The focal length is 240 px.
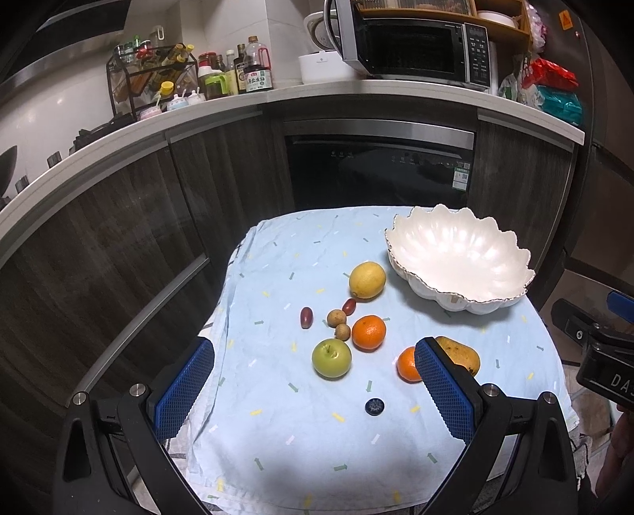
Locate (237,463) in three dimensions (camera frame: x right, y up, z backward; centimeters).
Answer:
(-8.7, -21.9, -19.9)

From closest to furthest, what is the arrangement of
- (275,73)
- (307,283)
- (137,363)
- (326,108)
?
(307,283) → (137,363) → (326,108) → (275,73)

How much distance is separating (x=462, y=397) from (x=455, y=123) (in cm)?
66.0

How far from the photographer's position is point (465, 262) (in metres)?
0.41

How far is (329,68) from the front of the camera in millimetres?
684

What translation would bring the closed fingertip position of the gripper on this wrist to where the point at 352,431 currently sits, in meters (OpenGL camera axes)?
(0.043, -0.147, -0.095)

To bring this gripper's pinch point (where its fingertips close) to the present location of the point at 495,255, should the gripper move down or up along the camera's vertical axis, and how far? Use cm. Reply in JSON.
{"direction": "up", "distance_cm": 6.2}

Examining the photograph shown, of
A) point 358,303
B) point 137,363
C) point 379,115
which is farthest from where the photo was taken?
point 379,115

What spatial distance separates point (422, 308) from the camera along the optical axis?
354 millimetres

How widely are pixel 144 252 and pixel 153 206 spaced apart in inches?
4.10

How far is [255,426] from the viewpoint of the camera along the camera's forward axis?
237mm

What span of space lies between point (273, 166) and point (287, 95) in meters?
0.26

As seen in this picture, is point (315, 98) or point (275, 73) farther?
point (275, 73)

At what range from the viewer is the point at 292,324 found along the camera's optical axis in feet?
1.17

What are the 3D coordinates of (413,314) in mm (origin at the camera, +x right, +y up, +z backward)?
(152, -70, -346)

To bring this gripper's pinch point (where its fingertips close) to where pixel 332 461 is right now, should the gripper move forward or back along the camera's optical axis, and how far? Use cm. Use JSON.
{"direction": "forward", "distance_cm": 7.0}

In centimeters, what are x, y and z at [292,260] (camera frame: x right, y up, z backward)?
(-4.2, 1.8, -47.2)

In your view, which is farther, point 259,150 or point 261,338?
point 259,150

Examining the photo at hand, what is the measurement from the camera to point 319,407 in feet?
0.83

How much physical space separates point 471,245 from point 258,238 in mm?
470

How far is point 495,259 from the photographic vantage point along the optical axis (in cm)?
38.3

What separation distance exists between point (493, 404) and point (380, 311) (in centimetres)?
31.1

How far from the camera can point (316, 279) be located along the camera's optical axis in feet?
1.40

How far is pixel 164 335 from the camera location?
53.6 centimetres

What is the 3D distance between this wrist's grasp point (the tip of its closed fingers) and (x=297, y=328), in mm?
228

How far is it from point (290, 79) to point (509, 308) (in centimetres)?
103.0

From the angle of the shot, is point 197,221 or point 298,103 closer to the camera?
point 197,221
